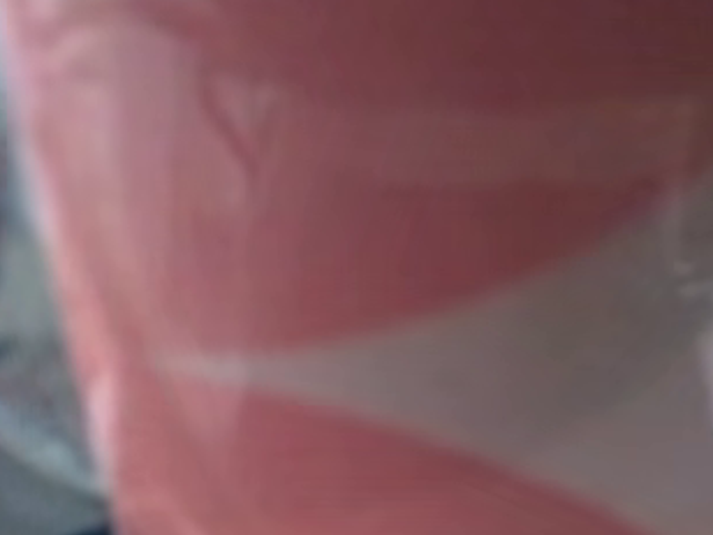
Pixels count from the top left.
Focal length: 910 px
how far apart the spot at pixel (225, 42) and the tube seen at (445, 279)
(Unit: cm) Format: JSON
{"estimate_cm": 1.6}

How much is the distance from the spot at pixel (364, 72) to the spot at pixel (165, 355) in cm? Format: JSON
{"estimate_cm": 1.7}

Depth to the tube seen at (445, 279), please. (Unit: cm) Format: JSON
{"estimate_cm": 4.6}

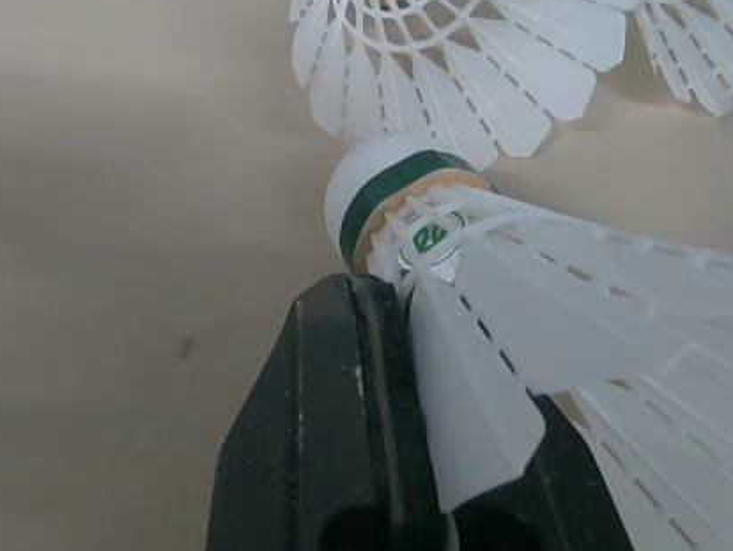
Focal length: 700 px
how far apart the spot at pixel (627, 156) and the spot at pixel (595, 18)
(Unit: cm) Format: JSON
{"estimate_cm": 3.6}

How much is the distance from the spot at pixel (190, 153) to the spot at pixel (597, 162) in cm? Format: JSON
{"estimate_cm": 9.9}

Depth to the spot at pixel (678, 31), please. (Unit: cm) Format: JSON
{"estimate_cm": 17.9}

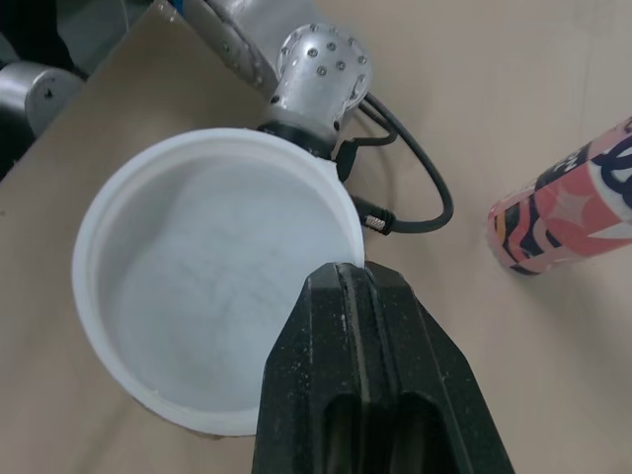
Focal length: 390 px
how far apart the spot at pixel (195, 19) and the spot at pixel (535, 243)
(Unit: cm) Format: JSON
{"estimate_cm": 26.3}

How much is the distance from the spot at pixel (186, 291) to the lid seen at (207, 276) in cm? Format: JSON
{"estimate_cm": 0.7}

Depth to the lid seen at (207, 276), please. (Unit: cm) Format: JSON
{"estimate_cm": 11.1}

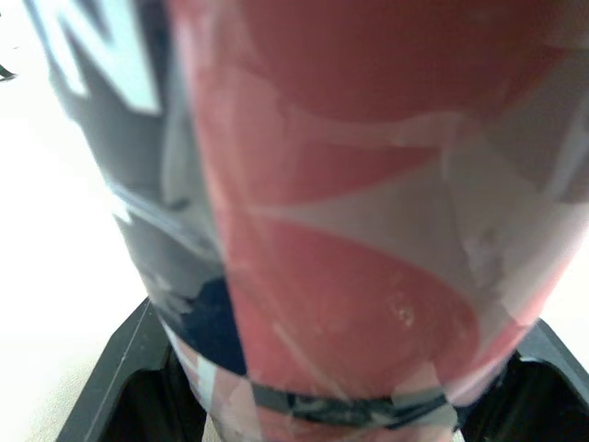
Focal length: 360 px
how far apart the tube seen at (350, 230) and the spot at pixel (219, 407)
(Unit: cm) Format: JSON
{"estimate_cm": 4.2}

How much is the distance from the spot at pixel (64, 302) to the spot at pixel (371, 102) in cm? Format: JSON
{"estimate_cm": 11.3}

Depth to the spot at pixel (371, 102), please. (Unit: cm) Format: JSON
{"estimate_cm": 3.6}

